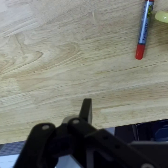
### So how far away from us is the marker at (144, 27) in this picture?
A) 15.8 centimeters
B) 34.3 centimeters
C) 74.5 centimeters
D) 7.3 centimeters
B

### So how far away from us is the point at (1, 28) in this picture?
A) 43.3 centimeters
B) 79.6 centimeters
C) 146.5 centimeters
A

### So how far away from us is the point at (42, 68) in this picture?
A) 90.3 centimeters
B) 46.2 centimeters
B

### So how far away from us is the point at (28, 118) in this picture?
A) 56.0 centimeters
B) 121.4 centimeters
A

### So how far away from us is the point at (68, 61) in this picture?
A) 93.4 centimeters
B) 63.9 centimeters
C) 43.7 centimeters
C

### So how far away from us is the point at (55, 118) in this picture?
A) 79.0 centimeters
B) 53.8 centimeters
B

